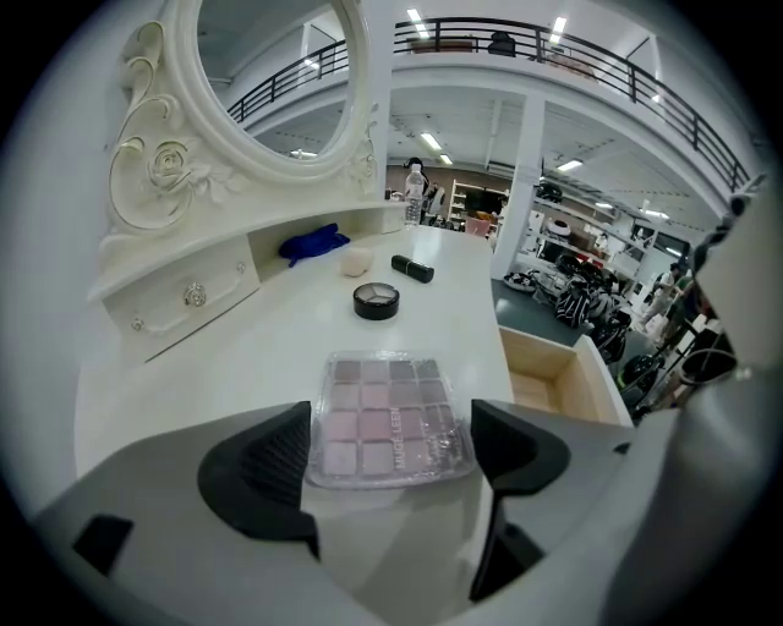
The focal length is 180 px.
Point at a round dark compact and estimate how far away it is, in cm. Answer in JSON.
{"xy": [376, 301], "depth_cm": 18.2}
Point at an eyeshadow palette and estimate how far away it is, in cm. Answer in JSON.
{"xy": [387, 427], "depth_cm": 9.2}
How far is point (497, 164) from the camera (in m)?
3.60
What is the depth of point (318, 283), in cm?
24.6
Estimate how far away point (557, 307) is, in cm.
163.6
